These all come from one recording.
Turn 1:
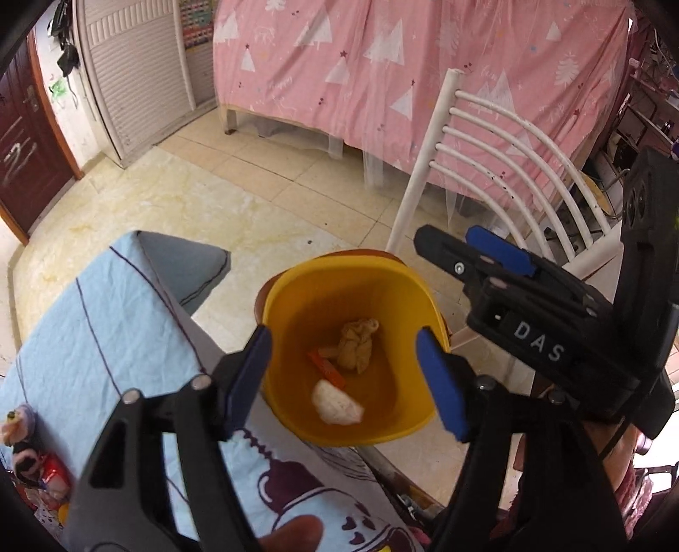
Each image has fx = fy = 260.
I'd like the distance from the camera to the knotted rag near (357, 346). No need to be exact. 45cm
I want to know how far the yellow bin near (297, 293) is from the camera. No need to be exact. 34cm
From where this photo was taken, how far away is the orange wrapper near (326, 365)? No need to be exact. 44cm
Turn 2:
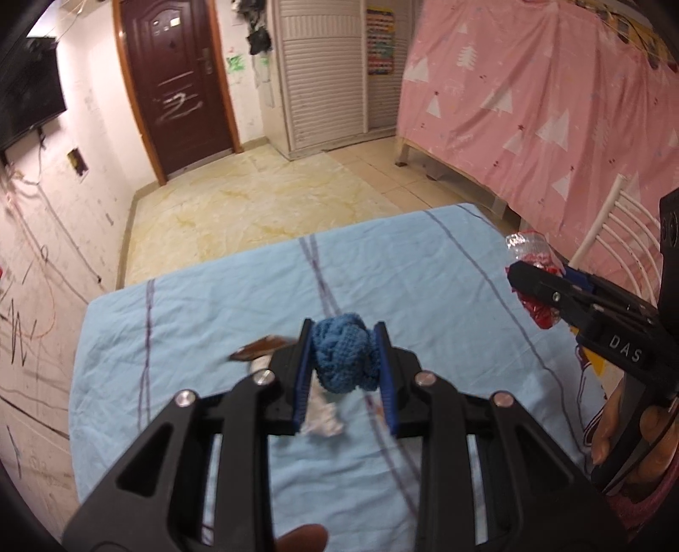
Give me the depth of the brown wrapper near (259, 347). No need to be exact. 18cm
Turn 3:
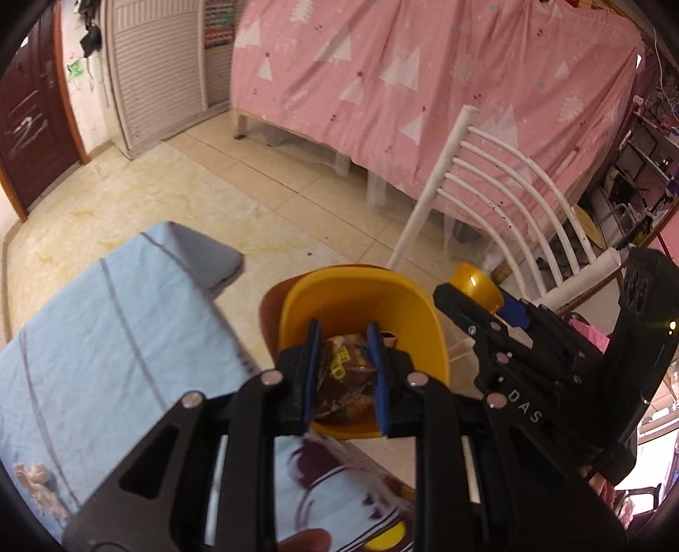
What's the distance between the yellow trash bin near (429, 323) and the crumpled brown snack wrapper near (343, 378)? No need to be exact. 29cm
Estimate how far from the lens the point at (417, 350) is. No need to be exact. 38cm
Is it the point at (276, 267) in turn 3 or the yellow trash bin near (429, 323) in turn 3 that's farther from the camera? the point at (276, 267) in turn 3
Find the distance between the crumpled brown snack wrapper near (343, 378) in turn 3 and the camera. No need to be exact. 9cm
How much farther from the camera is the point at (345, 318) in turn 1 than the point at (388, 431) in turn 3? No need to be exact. 37cm
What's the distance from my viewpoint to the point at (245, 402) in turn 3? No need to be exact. 6cm
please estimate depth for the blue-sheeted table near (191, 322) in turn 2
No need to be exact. 23cm
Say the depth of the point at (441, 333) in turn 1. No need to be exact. 29cm
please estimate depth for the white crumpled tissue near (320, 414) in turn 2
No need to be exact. 16cm
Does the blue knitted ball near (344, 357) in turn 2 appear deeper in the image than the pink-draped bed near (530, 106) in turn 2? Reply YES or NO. NO
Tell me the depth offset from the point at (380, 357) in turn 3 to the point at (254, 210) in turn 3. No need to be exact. 116cm
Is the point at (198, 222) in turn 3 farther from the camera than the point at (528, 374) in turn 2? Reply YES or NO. YES
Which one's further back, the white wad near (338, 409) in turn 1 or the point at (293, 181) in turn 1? the point at (293, 181) in turn 1
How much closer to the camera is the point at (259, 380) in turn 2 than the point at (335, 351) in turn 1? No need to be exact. 38cm
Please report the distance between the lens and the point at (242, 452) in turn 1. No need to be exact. 12cm
